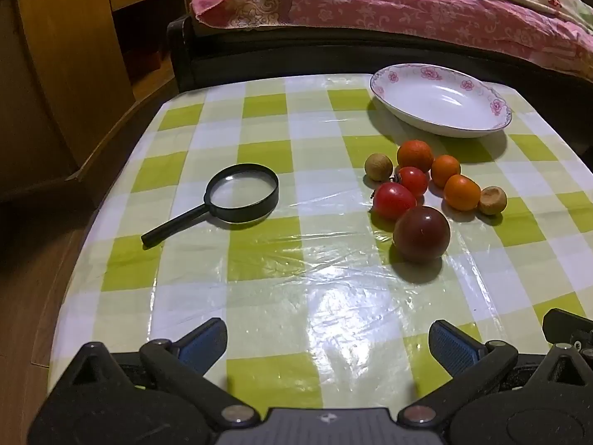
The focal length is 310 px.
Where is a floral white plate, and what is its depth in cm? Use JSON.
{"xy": [442, 101], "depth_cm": 36.8}
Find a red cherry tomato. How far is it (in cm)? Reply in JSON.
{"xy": [393, 198], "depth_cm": 23.3}
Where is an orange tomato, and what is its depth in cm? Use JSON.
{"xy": [414, 153], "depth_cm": 26.2}
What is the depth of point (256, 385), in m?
0.167
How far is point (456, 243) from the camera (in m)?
0.236
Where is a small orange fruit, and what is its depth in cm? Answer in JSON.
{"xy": [460, 190], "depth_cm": 24.3}
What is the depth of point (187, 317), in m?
0.191
